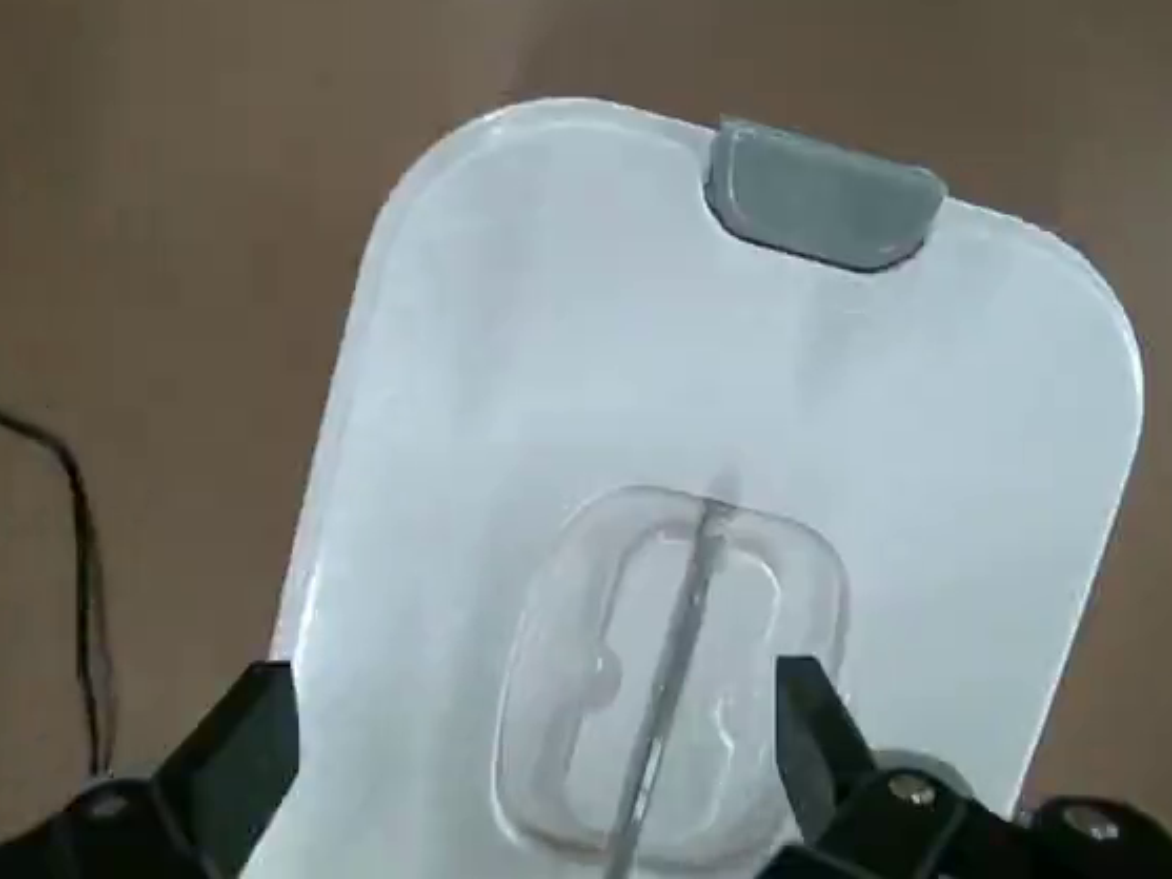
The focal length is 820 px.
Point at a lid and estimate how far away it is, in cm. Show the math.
Position in the image: (638, 438)
Edge pixels: (314, 466), (1078, 616)
Apparent size = sqrt((1078 - 314)**2 + (616 - 466)**2) = 779 px
Real size ~ 23.6 cm
Depth = focal length * real size / apparent size = 820 * 23.6 / 779 = 24.8 cm
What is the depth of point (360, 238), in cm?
36.7
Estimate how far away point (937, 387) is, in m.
0.237
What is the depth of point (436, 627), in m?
0.243
